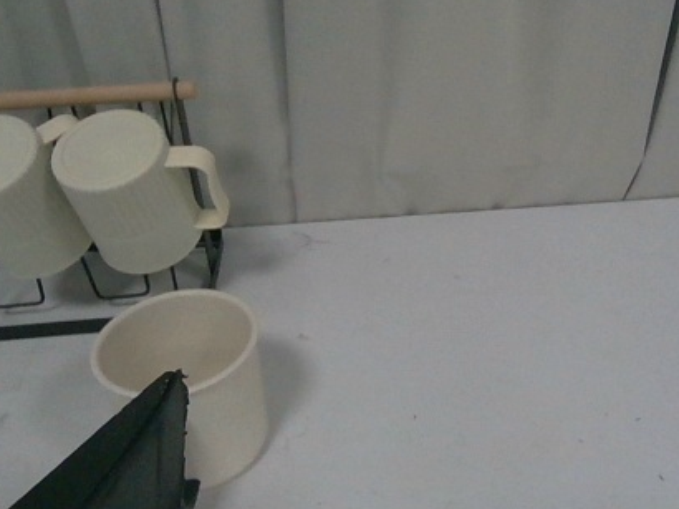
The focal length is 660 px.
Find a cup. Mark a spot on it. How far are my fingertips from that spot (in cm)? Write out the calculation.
Where the fingertips would meet: pixel (426, 375), depth ≈ 10.0 cm
Cup: pixel (199, 334), depth ≈ 41.8 cm
Ahead = object depth − fingertip depth = 41.8 − 10.0 = 31.8 cm
Right of the fingertips ≈ -11.9 cm
Down from the fingertips ≈ 4.5 cm
Distance = √(ahead² + right² + down²) = √(31.8² + (-11.9)² + 4.5²) = 34.3 cm
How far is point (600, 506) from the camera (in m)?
0.373
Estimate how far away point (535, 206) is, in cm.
67.7
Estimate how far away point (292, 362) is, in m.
0.488
